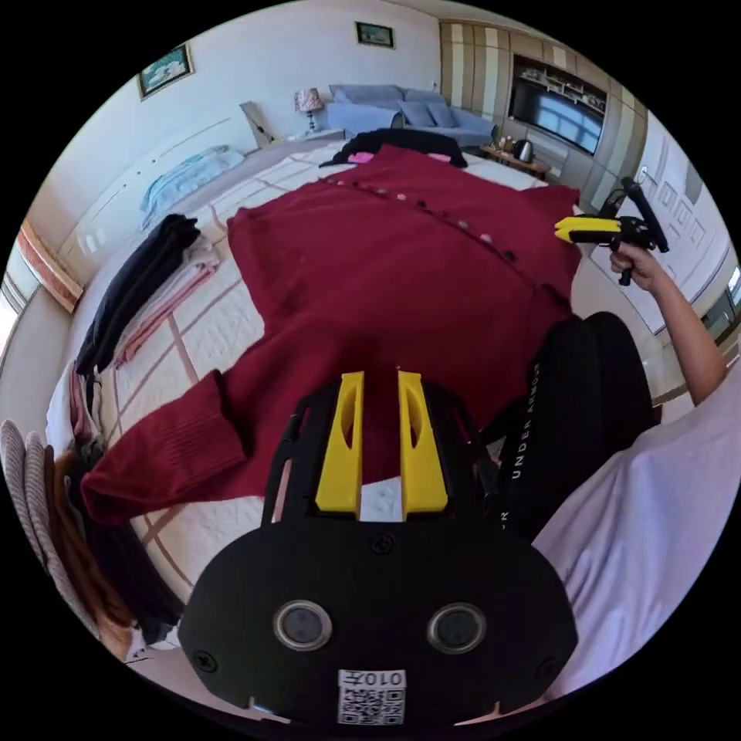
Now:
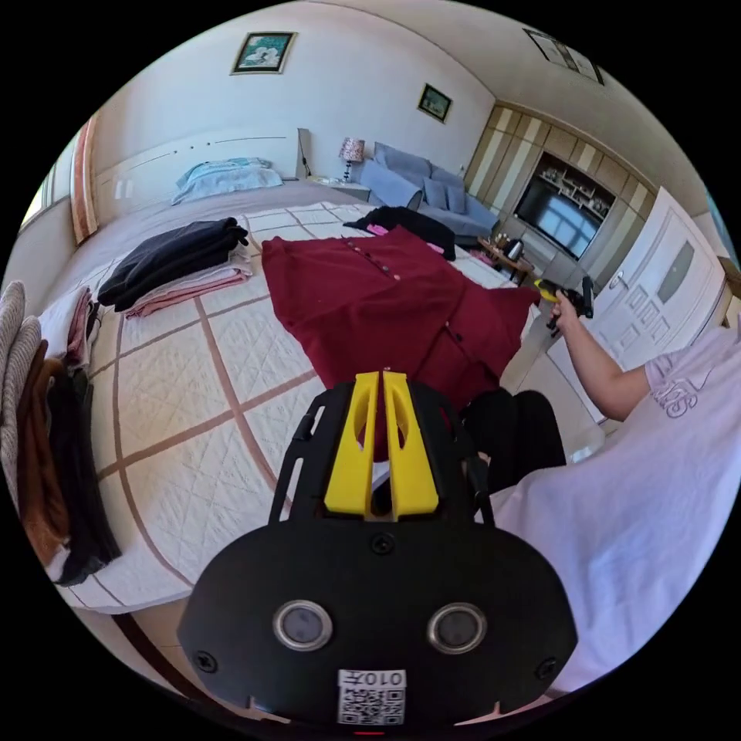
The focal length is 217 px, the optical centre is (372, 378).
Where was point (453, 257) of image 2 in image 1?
[464, 163]
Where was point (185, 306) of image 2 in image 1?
[161, 332]
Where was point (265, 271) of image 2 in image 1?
[233, 251]
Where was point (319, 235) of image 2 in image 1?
[292, 186]
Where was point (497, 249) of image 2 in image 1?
[506, 153]
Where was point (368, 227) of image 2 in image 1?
[349, 158]
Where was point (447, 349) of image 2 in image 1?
[500, 276]
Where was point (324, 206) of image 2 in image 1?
[294, 158]
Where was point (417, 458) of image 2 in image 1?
moved
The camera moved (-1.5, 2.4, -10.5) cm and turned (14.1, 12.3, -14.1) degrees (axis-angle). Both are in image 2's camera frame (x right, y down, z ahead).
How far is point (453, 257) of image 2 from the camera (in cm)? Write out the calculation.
Same point in image 1: (464, 163)
Lens distortion: too large to triangulate
Depth by eye ≈ 62.0 cm
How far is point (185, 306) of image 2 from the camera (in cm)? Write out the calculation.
Same point in image 1: (161, 332)
Lens distortion: too large to triangulate
Depth by eye ≈ 28.2 cm
